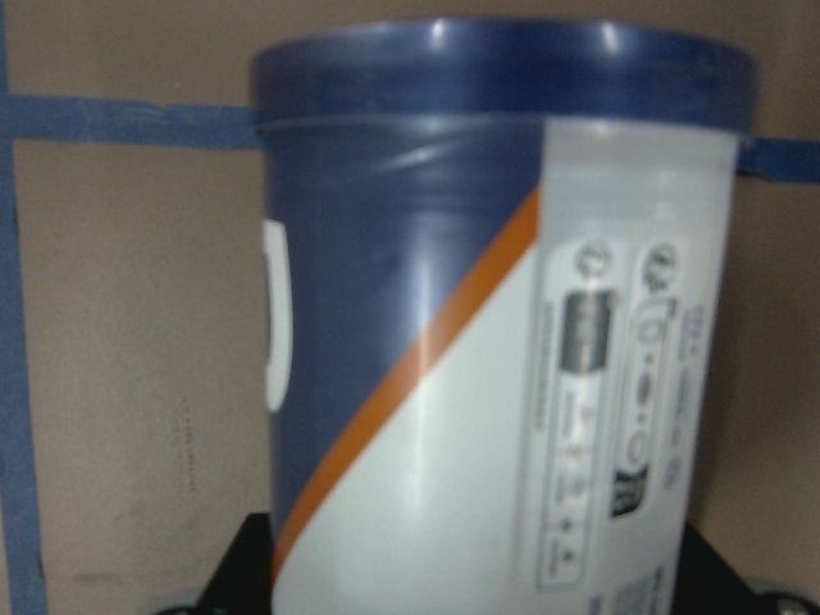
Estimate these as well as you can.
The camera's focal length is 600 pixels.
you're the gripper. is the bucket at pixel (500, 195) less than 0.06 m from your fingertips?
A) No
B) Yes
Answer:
A
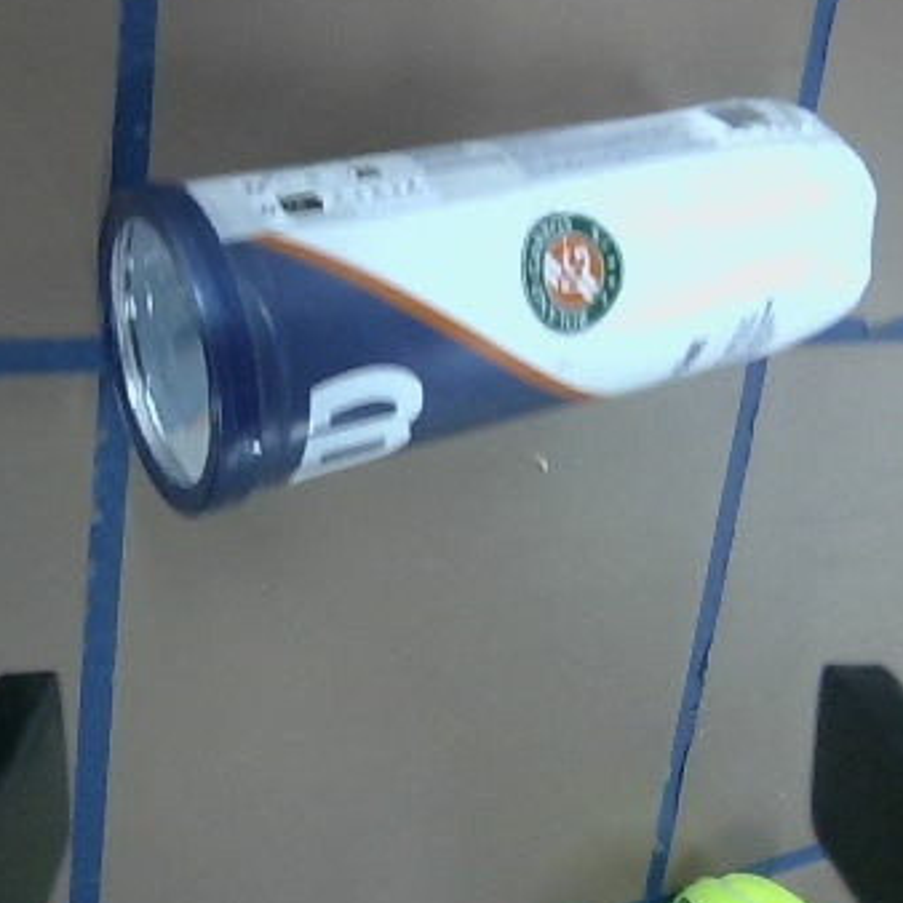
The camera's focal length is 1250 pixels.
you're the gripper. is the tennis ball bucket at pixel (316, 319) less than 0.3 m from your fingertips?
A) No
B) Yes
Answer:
B
